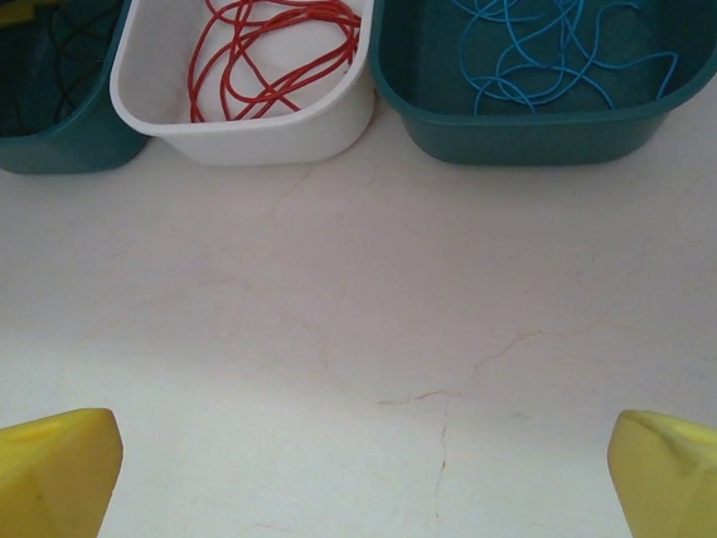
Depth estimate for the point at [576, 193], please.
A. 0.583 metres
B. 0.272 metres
B.
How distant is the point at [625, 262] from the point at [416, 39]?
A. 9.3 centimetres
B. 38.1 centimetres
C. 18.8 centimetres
C.
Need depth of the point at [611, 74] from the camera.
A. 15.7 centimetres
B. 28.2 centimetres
B.
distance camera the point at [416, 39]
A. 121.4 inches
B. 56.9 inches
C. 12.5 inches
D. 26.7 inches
C.
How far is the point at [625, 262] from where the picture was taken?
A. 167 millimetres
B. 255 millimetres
B.
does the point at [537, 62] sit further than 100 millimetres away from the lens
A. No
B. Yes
B.
